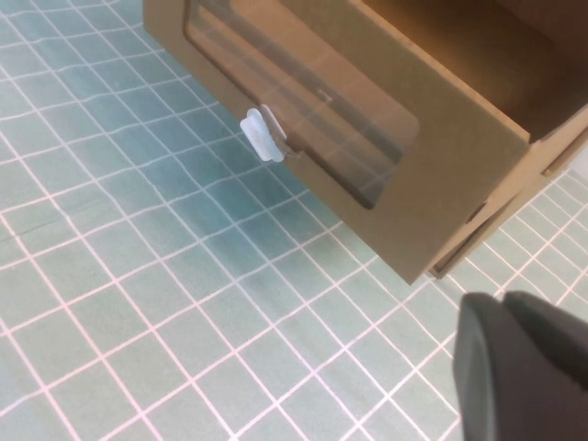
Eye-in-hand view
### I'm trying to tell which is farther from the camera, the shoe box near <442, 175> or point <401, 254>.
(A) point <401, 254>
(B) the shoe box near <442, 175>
A

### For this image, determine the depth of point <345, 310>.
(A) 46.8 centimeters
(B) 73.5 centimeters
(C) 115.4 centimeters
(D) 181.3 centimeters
A

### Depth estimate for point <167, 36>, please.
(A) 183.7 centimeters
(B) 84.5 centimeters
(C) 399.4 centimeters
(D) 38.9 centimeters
D

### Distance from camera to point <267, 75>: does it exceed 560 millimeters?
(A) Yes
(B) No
B

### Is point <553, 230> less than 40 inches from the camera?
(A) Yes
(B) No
A

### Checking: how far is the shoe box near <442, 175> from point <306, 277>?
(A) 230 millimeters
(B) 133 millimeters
A

